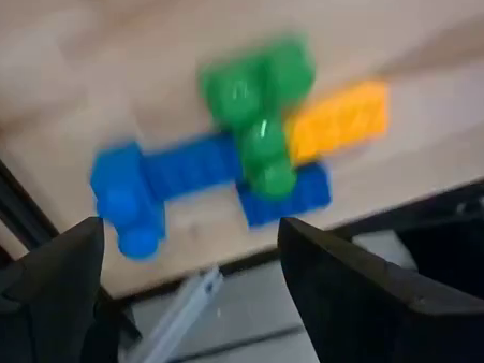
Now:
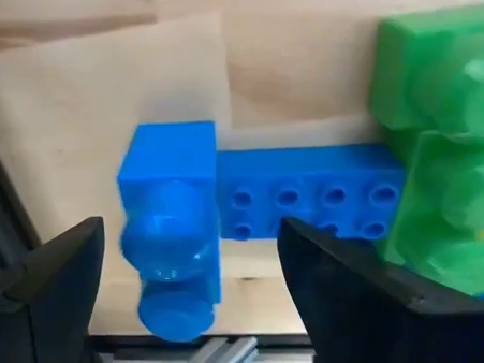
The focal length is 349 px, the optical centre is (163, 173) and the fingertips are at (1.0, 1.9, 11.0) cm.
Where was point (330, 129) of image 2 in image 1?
[197, 129]
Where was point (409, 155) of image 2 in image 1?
[232, 135]
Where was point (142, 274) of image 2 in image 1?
[115, 227]
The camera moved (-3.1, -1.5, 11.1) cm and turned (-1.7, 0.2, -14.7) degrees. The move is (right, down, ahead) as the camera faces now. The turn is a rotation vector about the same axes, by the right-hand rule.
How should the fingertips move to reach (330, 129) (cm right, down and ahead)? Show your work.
In image 1: (197, 129)
Lens distortion: small
Without the rotation = (197, 129) rotated by (1.7, -0.2, 14.7) degrees = (207, 129)
Disparity in x = 207 - 330 = -123 px
Pixels from centre = 207 - 163 = 44 px
Depth = (focal length * move right - pixels from centre * move ahead) / disparity = (349 * (-3.1) - 44 * 11.1) / (-123) = (-1081.9 - 488.4) / (-123) = -1570.3 / (-123) = 12.8 cm
Right of the camera = (x - centre x) * depth / focal length = (330 - 163) * 12.8 / 349 = 6.1 cm
Down from the camera = (y - centre y) * depth / focal length = (129 - 173) * 12.8 / 349 = -1.6 cm
From the fingertips = (right, down, depth) - fingertips = (6.1, -1.6, 12.8) - (1.0, 1.9, 11.0) = (5.1, -3.5, 1.8) cm
Between the fingers? no
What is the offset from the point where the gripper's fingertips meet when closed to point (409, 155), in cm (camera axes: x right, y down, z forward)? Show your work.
In image 1: (232, 135)
Lens distortion: small
Without the rotation = (232, 135) rotated by (1.7, -0.2, 14.7) degrees = (240, 143)
Disparity in x = 240 - 409 = -169 px
Pixels from centre = 240 - 163 = 77 px
Depth = (focal length * move right - pixels from centre * move ahead) / disparity = (349 * (-3.1) - 77 * 11.1) / (-169) = (-1081.9 - 854.7) / (-169) = -1936.6 / (-169) = 11.5 cm
Right of the camera = (x - centre x) * depth / focal length = (409 - 163) * 11.5 / 349 = 8.1 cm
Down from the camera = (y - centre y) * depth / focal length = (155 - 173) * 11.5 / 349 = -0.6 cm
From the fingertips = (right, down, depth) - fingertips = (8.1, -0.6, 11.5) - (1.0, 1.9, 11.0) = (7.1, -2.5, 0.5) cm
Between the fingers? no
